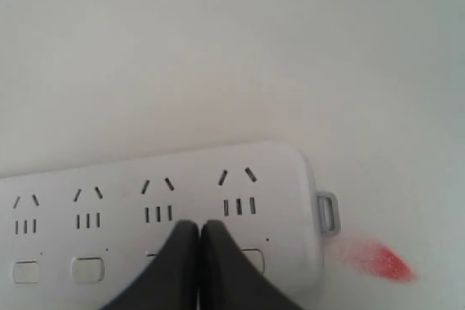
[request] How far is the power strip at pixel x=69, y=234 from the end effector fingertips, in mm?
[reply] 126
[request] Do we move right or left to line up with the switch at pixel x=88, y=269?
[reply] left
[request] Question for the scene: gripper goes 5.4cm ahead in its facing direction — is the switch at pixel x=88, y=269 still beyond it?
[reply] Yes.
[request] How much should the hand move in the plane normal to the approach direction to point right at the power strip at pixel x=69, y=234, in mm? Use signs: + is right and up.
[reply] (-67, -45)
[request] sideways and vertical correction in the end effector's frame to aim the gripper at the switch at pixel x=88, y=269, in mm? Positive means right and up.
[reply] (-55, -58)
